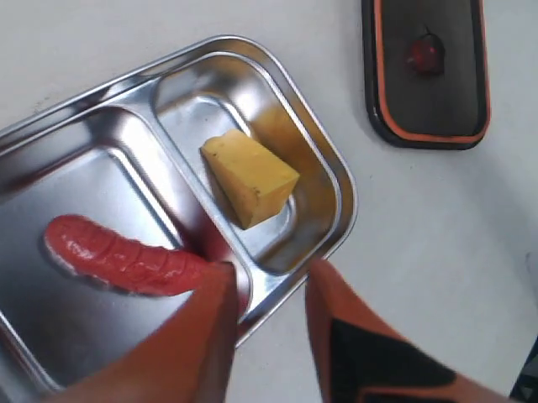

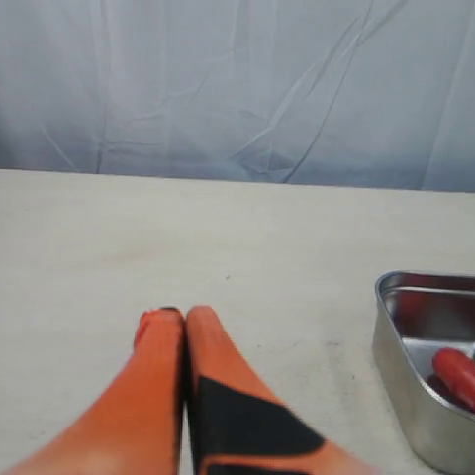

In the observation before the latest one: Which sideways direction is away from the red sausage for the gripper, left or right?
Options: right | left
right
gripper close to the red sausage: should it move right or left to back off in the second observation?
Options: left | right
left
